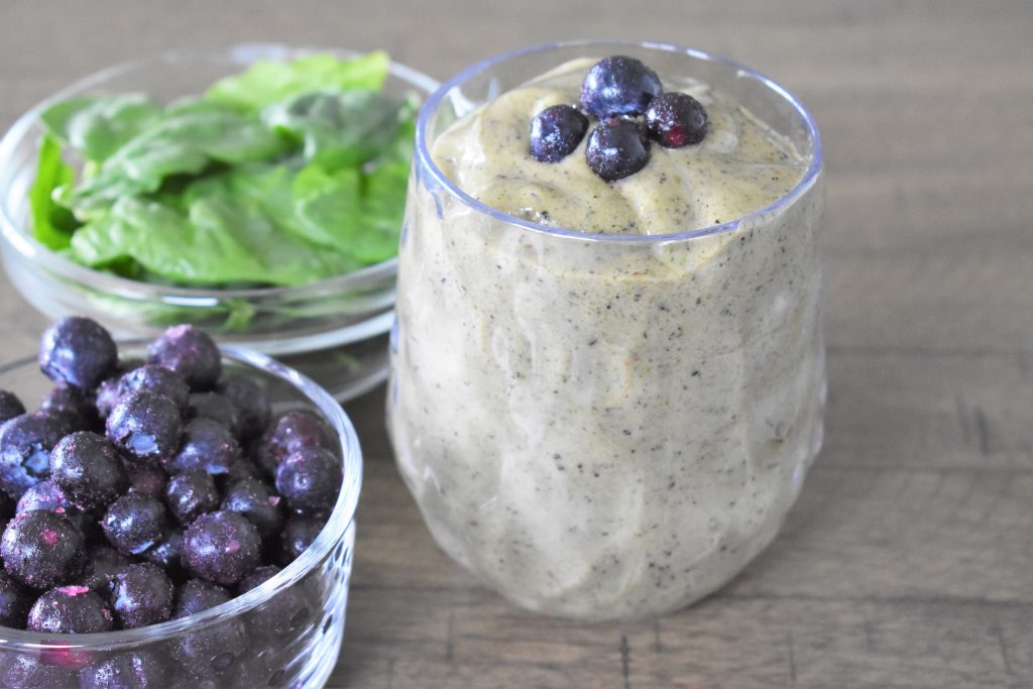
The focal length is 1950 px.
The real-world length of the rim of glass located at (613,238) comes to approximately 6.9 centimetres.
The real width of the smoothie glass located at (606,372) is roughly 7.4 centimetres.
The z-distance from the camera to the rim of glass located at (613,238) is 31.3 centimetres.
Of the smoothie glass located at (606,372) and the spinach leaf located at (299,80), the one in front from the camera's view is the smoothie glass.
